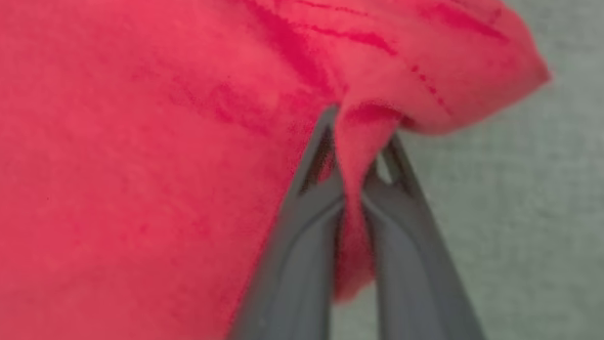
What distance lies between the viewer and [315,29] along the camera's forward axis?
0.14 m

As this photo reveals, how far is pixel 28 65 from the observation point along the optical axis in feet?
0.50

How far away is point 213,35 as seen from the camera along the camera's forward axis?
0.466 ft

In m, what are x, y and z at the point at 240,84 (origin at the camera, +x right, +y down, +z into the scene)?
(-0.018, -0.025, 0.144)

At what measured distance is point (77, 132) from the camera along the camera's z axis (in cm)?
15.2

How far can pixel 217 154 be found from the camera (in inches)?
5.83

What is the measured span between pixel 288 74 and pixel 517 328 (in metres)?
0.10

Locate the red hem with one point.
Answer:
(433,53)

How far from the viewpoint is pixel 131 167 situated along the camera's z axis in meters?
0.15

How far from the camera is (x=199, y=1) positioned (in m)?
0.14

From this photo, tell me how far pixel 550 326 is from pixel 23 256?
15.2cm

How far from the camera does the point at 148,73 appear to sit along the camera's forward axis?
148mm

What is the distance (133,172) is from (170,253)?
0.03 m

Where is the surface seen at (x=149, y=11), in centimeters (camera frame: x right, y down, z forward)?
(-4.4, -4.6, 14.5)
